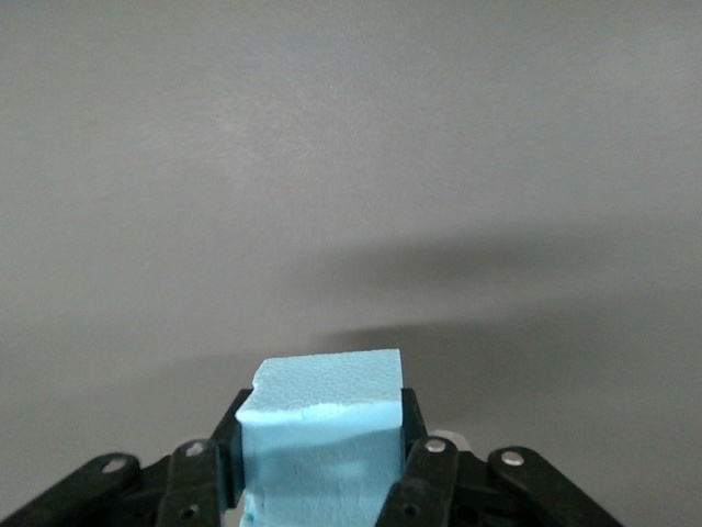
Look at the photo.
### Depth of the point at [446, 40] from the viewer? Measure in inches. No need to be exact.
Estimated at 9 inches.

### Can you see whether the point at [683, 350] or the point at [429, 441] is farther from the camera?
The point at [683, 350] is deeper.

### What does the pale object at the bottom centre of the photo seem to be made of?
It seems to be made of foam.

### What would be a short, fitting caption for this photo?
Black gripper holding a light blue block

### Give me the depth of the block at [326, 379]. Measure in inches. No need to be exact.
The block at [326, 379] sits about 6 inches away.

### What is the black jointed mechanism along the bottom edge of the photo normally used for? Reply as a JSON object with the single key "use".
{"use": "gripping and holding objects"}

